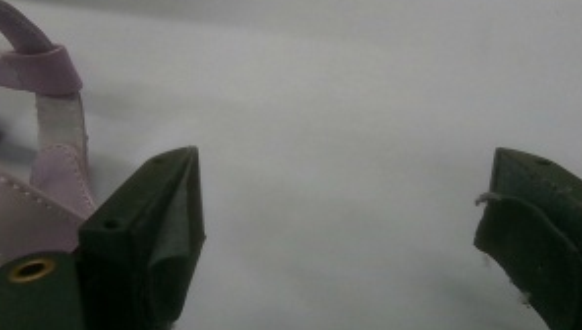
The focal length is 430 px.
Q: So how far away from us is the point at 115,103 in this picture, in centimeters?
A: About 18.6 cm.
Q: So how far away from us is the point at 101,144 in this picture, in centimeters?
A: About 17.3 cm.
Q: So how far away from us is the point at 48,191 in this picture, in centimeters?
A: About 14.6 cm.
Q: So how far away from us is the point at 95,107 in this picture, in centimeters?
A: About 18.7 cm.
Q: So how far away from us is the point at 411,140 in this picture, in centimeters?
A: About 15.2 cm.
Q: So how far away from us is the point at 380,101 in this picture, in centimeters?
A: About 16.5 cm.
